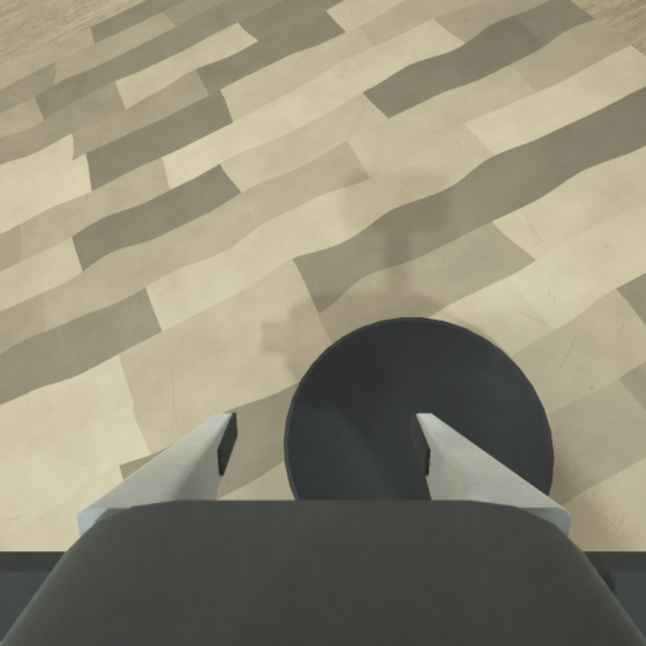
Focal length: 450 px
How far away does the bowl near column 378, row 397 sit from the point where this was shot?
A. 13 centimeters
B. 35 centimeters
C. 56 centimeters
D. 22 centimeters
B
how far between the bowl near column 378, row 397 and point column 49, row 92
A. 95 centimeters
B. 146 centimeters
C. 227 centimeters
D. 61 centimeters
D
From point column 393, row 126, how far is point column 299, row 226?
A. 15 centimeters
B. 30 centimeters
A
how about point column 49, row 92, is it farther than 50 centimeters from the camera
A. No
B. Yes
B
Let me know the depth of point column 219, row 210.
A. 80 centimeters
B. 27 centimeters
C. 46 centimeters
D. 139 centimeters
C
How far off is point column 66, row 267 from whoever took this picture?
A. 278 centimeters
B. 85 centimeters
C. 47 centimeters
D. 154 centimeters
C
